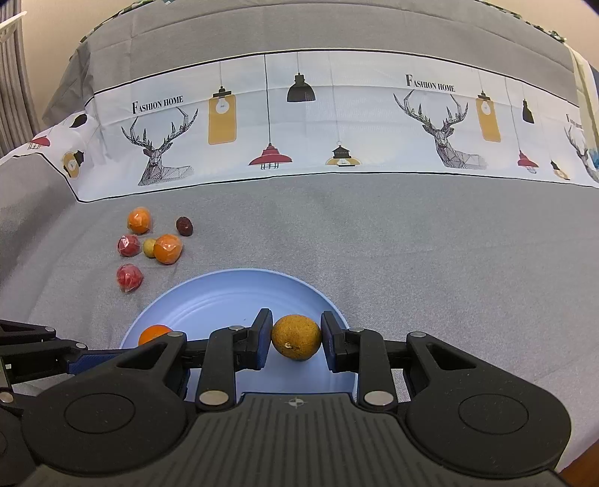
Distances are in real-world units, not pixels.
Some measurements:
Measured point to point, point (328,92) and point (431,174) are 26.5 cm apart.
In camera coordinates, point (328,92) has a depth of 51.3 cm.
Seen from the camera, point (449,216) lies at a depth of 36.1 cm.
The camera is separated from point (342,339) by 10.3 cm.
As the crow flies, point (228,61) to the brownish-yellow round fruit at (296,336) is 59.6 cm.
